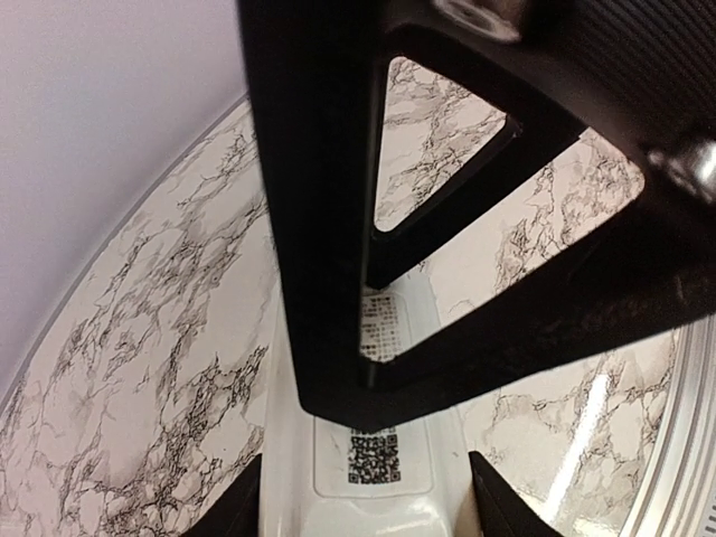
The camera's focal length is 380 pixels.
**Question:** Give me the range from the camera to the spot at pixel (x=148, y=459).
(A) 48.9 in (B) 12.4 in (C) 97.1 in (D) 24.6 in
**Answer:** (B)

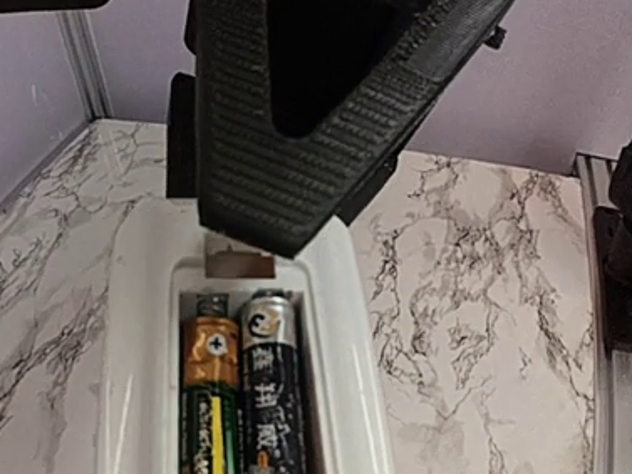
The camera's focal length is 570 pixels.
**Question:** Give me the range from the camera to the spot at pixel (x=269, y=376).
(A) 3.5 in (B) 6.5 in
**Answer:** (A)

